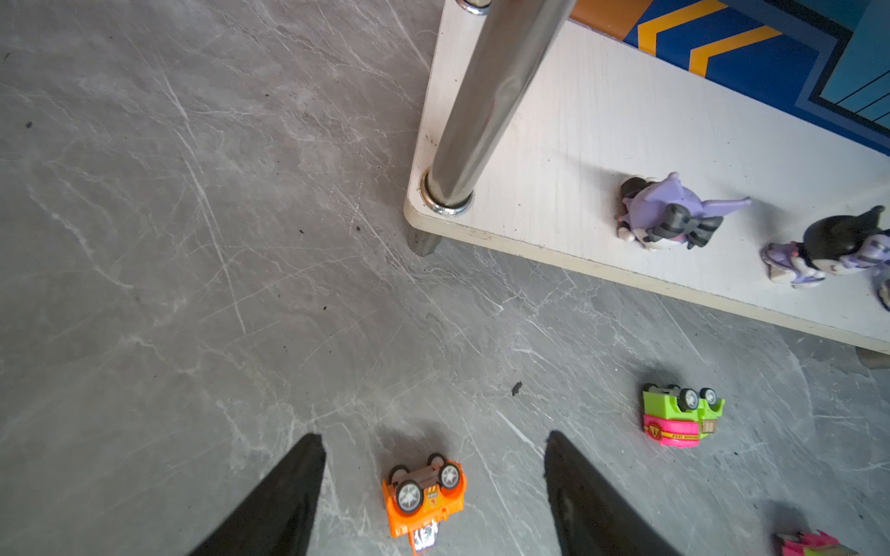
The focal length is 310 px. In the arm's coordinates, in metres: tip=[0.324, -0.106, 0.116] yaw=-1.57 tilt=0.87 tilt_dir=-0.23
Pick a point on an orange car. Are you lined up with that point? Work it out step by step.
Orange car: pixel (422, 495)
Spot straight below the gripper: (385, 427)
Error right in the picture ~ 0.015 m
Error up in the picture ~ -0.028 m
Picture right, in the arm's axes = (cos(yaw), sin(yaw)) = (cos(-1.57), sin(-1.57)) = (0.001, -1.000)
Picture up, in the arm's axes = (-sin(yaw), cos(yaw)) = (1.000, 0.001)
Move = error right * picture right + error up * picture up = 0.015 * (0.001, -1.000) + (-0.028) * (1.000, 0.001) = (-0.028, -0.015) m
Goal = tip + move = (0.324, -0.106) + (-0.028, -0.015) = (0.296, -0.121) m
Distance to move = sqrt((-0.028)**2 + (-0.015)**2) = 0.032 m
Lined up (within 0.02 m)? 0.032 >= 0.02, so no
